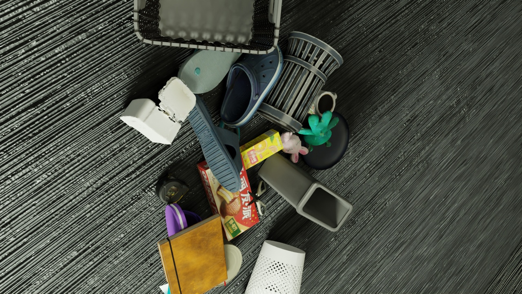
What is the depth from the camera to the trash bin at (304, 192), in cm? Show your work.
Opposite edges: (262, 165), (343, 221)
Physical size across the view ≈ 28.7 cm
Size in the image = √((343 − 262)² + (221 − 165)²) = 98 px
Focal length ≈ 370 px
Depth = focal length × physical size ÷ size in the image = 370 × 28.7 ÷ 98 = 108.4 cm
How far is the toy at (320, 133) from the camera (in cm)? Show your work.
Opposite edges: (310, 114), (310, 151)
Physical size across the view ≈ 10.9 cm
Size in the image = 151 − 114 = 37 px
Depth = focal length × physical size ÷ size in the image = 370 × 10.9 ÷ 37 = 109.0 cm
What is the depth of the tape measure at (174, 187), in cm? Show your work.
Opposite edges: (181, 179), (161, 201)
Physical size across the view ≈ 7.4 cm
Size in the image = √((181 − 161)² + (201 − 179)²) = 30 px
Depth = focal length × physical size ÷ size in the image = 370 × 7.4 ÷ 30 = 91.3 cm
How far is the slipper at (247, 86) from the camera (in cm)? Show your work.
Opposite edges: (278, 45), (225, 123)
Physical size across the view ≈ 23.8 cm
Size in the image = √((278 − 225)² + (123 − 45)²) = 94 px
Depth = focal length × physical size ÷ size in the image = 370 × 23.8 ÷ 94 = 93.7 cm
